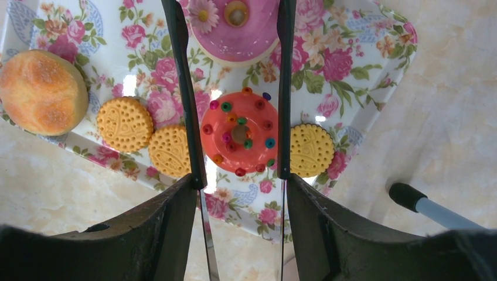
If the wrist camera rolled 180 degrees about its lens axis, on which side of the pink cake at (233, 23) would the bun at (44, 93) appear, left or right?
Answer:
right
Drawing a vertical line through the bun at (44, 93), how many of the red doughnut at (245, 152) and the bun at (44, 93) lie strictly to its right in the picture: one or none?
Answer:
one
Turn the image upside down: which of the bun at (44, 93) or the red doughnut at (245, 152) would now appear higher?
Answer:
the red doughnut
